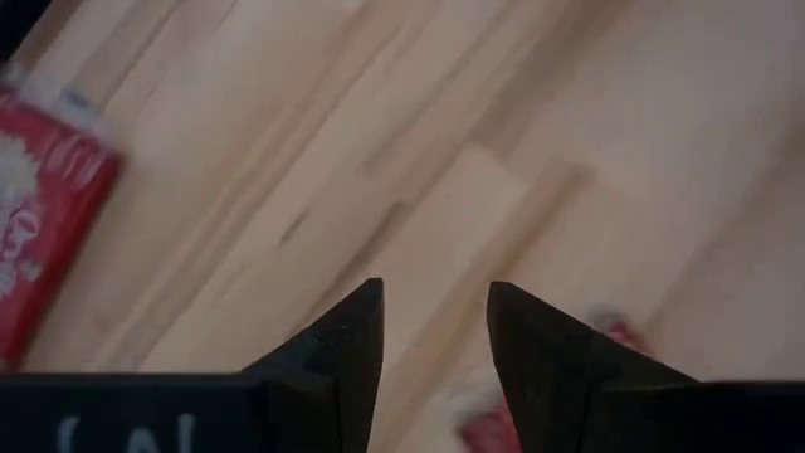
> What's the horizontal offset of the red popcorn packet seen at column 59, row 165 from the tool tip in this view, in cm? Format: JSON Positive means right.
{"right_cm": -20.2}
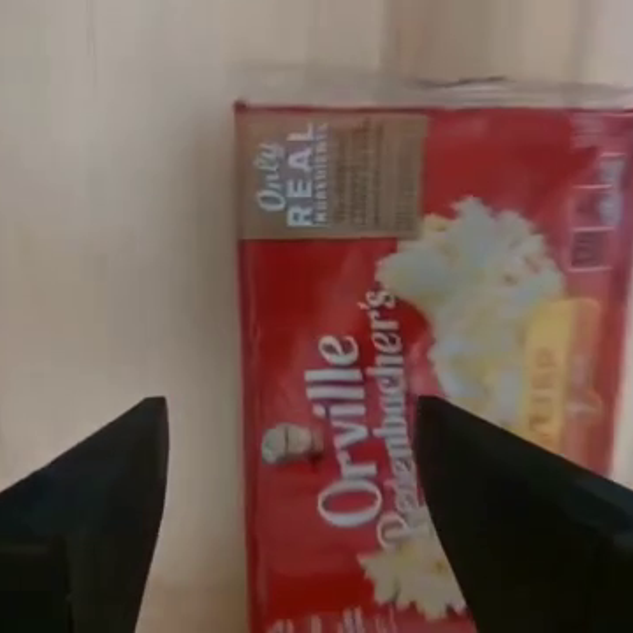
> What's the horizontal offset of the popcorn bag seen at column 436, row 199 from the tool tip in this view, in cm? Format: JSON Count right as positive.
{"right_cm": 3.6}
